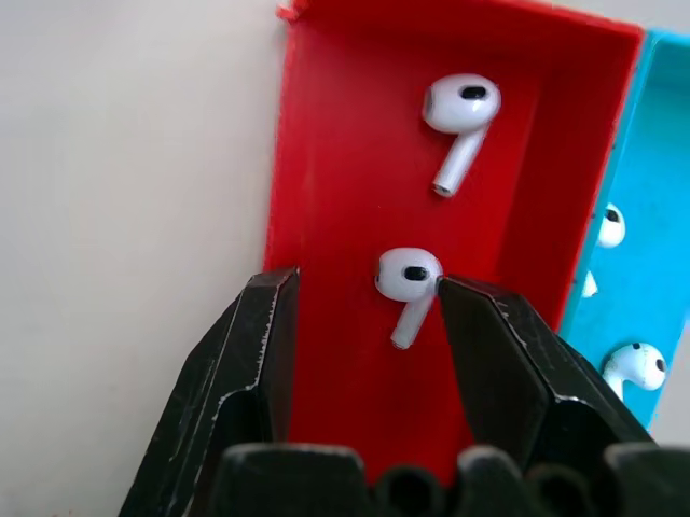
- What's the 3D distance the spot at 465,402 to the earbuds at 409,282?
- I'd say 33 mm.
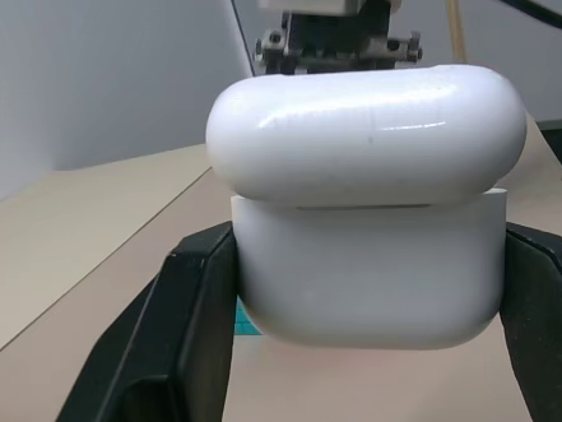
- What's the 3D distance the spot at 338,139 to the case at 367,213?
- I'd say 16 mm.
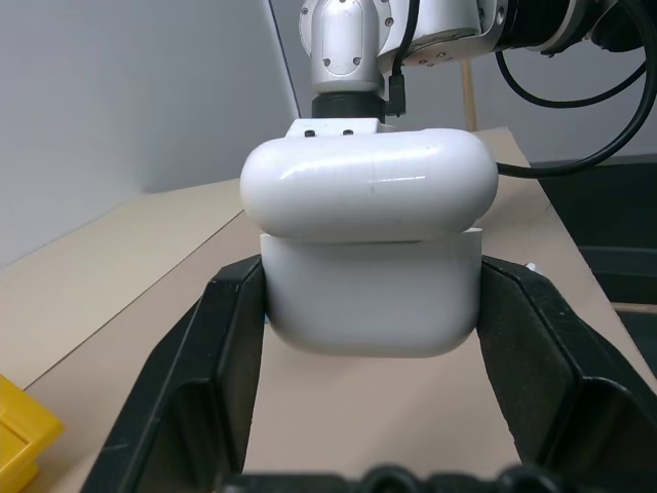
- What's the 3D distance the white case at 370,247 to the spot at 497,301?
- I'd say 28 mm.
